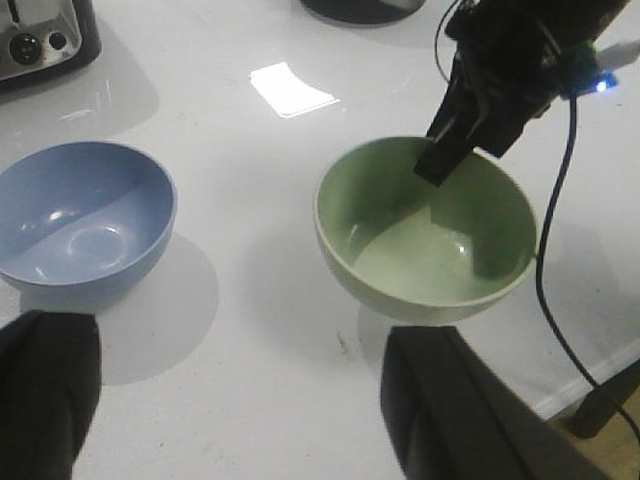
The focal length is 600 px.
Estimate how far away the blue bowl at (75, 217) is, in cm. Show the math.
True size ≈ 13.1 cm
Edge pixels: (3, 278), (157, 163)
Apparent size = √((157 − 3)² + (278 − 163)²) = 192 px
Distance = focal length × true size ÷ apparent size = 600 × 13.1 ÷ 192 = 40.9 cm
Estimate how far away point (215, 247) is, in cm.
44.5
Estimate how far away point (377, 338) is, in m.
0.40
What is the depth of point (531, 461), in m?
0.08
